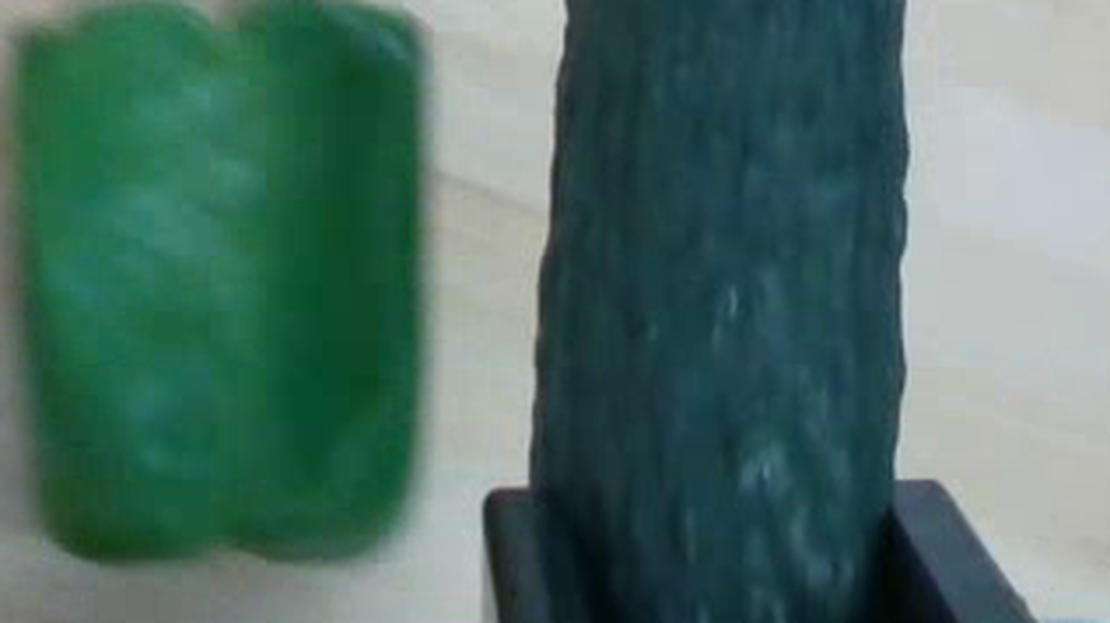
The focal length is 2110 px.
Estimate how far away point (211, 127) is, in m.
0.28
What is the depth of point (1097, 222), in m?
0.37
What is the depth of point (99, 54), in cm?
28.2
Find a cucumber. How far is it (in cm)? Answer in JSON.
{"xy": [726, 50], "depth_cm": 17.9}
